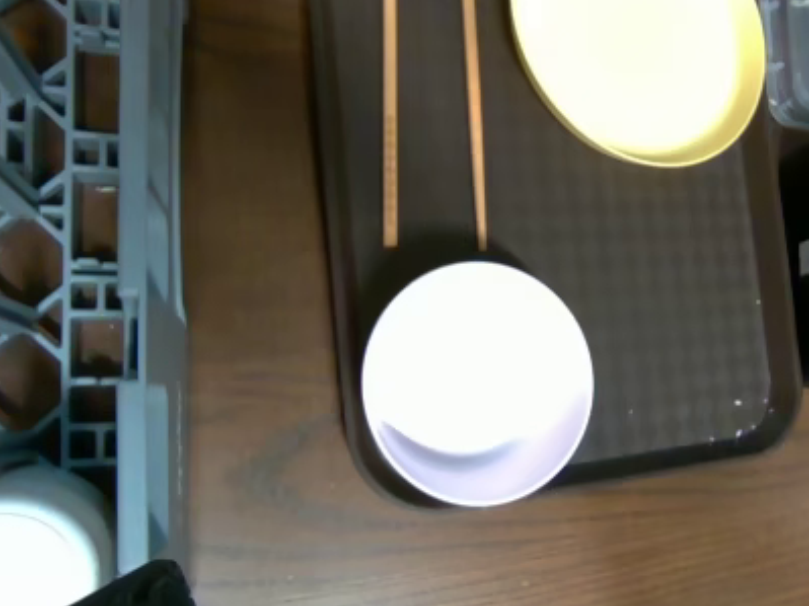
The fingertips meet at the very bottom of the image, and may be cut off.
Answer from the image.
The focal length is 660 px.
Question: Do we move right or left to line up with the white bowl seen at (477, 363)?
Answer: left

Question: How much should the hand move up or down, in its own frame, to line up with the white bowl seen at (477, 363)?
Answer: down by 0.091 m

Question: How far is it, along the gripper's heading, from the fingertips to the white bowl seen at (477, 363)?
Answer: 0.255 m

